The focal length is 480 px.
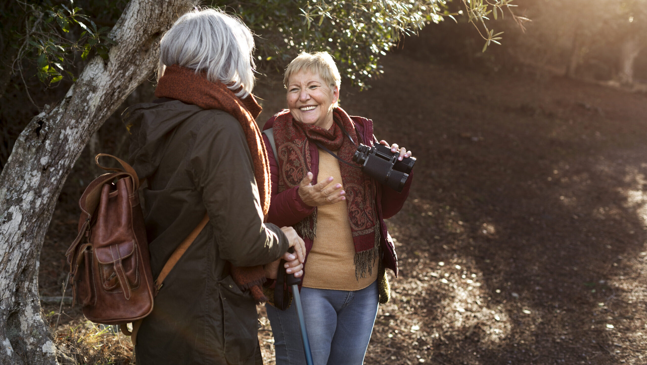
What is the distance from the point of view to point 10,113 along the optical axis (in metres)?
4.42

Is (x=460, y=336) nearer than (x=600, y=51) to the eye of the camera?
Yes

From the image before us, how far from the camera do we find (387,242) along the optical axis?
7.76 ft

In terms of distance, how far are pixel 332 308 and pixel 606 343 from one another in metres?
3.15

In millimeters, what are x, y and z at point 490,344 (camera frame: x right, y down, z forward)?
(1451, 1411, 4141)

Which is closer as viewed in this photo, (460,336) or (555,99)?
(460,336)

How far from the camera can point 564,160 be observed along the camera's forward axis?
9.61 m

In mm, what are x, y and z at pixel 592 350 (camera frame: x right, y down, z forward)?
(2280, 1418, 4027)

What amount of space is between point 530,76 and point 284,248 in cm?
1692

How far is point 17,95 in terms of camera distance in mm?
4609

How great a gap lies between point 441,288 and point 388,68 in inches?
407

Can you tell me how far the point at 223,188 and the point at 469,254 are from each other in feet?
16.2

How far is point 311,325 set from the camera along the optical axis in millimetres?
2188

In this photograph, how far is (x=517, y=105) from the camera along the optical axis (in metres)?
13.2

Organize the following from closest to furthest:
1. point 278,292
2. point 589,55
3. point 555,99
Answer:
point 278,292 < point 555,99 < point 589,55

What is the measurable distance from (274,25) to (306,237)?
238 centimetres

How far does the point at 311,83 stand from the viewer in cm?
229

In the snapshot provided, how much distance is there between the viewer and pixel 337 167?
234 cm

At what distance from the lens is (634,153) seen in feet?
35.3

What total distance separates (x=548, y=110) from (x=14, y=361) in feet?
43.7

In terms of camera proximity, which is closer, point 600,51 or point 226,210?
point 226,210

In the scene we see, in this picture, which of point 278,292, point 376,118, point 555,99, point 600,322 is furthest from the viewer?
point 555,99

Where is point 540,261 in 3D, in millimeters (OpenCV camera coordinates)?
(2632, 959, 5758)
